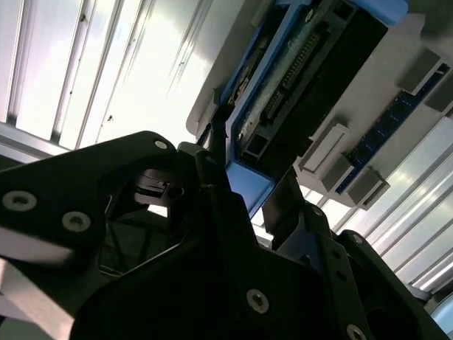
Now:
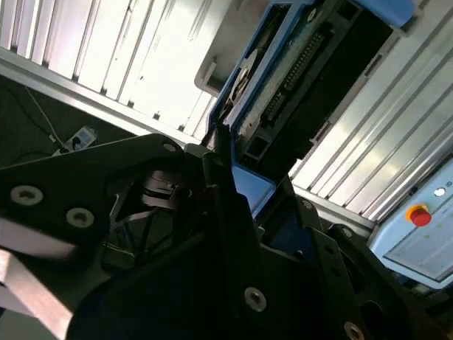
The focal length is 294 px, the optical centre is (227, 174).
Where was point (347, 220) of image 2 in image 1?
hidden
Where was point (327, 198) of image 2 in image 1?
hidden
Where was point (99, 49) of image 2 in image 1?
[44, 80]
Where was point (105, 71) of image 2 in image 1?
[56, 110]
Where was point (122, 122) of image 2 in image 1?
hidden
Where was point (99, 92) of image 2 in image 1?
[49, 139]
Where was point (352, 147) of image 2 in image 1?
[408, 206]
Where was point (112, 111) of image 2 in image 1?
hidden
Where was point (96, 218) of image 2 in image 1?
on the gripper
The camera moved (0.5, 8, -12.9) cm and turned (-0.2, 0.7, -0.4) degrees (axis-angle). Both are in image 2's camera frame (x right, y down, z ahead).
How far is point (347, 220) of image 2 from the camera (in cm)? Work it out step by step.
Match in image 1: hidden, so can't triangulate
Estimated depth ≈ 54.1 cm
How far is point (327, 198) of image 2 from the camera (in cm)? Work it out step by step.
Match in image 1: hidden, so can't triangulate
Estimated depth ≈ 51.6 cm
